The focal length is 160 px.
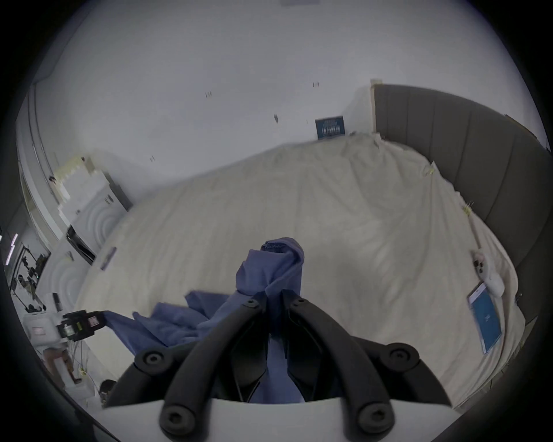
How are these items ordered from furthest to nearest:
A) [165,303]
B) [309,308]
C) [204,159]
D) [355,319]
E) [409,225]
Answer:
[204,159] → [165,303] → [409,225] → [355,319] → [309,308]

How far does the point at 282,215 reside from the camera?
1.492 ft

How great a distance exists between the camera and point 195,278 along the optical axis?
0.38 meters

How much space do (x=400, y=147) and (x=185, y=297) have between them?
90.5 centimetres

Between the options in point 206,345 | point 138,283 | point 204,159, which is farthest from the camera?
point 204,159

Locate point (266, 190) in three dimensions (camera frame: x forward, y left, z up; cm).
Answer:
(57.1, 3.6, 10.8)

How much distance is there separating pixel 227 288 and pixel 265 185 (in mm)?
392

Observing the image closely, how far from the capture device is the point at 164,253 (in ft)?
1.58

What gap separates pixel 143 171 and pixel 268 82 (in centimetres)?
118.8

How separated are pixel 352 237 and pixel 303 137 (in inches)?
31.84

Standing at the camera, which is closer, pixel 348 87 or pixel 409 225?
pixel 409 225

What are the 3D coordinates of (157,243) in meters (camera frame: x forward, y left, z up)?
(0.540, 0.480, -0.088)

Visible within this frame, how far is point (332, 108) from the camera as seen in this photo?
0.79 metres

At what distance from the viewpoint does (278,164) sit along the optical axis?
0.72 metres

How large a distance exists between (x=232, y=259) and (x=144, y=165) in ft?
4.22

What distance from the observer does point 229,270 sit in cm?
37.2

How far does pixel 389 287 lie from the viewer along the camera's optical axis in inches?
9.47

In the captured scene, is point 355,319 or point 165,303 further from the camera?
point 165,303

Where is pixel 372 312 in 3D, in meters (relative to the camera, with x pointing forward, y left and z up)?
(0.224, -0.166, -0.158)

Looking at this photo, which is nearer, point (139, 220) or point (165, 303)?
point (165, 303)

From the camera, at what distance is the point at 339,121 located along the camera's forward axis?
2.747ft

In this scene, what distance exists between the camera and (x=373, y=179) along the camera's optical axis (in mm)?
443

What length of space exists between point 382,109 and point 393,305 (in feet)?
2.89
